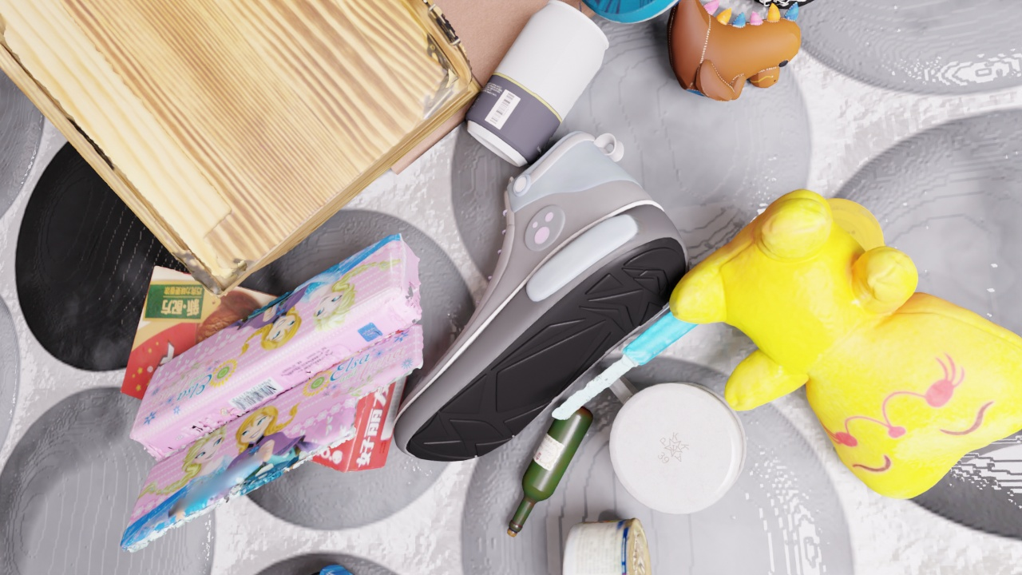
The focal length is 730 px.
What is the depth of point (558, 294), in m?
0.491
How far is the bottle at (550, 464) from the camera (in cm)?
52.6
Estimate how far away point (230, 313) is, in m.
0.572
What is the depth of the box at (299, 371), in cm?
49.0
